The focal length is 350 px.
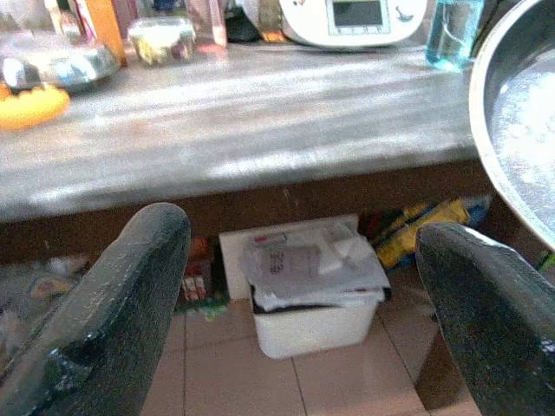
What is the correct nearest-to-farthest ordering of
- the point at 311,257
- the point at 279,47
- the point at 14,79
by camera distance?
the point at 14,79 → the point at 279,47 → the point at 311,257

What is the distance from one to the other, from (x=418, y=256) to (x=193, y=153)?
0.233 metres

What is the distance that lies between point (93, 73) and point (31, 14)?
376 mm

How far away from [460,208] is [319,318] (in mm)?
413

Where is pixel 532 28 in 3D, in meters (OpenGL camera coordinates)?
(0.129, 0.091, -0.177)

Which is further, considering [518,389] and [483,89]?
[483,89]

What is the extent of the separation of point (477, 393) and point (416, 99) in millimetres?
371

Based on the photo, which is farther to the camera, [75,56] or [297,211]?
[75,56]

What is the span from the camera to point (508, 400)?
6.7cm

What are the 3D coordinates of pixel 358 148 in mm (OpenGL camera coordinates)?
(69, 51, -306)

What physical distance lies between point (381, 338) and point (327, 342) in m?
0.145

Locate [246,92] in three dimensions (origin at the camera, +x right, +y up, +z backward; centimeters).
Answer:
(-3.9, 14.0, -42.6)

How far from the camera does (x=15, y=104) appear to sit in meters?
0.355

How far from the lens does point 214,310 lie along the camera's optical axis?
1012 mm

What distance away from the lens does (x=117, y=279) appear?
0.214ft

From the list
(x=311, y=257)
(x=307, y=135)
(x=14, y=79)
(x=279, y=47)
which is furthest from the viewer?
(x=311, y=257)

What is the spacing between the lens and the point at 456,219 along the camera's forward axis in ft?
2.654

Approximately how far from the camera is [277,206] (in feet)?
1.025

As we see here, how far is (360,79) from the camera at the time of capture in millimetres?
458

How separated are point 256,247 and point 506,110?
2.353ft

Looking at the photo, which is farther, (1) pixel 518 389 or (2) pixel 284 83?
(2) pixel 284 83

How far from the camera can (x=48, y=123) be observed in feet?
1.198

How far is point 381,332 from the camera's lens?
942mm
